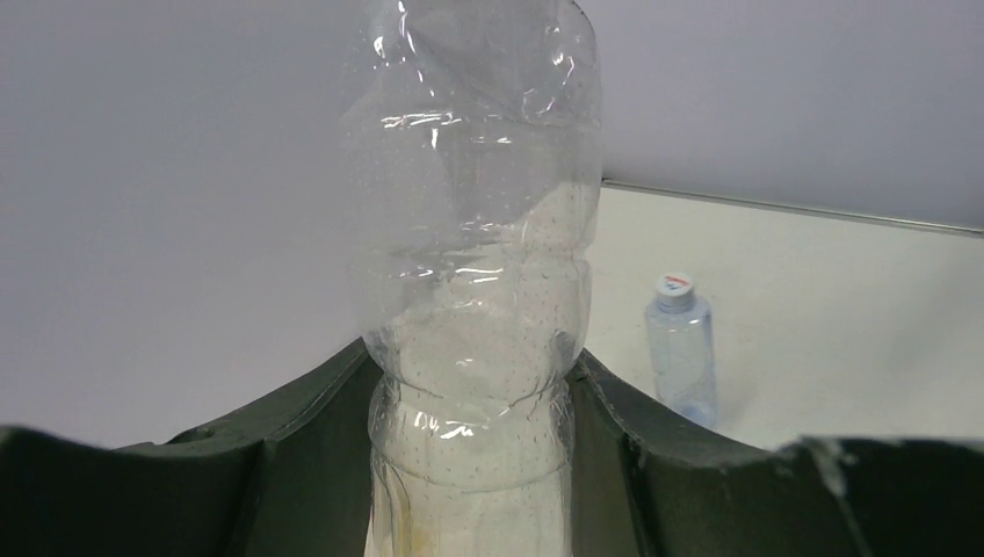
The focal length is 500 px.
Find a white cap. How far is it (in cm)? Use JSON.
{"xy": [674, 284], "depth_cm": 42.3}
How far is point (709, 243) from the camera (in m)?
0.750
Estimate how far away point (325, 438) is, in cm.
8.6
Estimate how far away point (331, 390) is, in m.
0.097
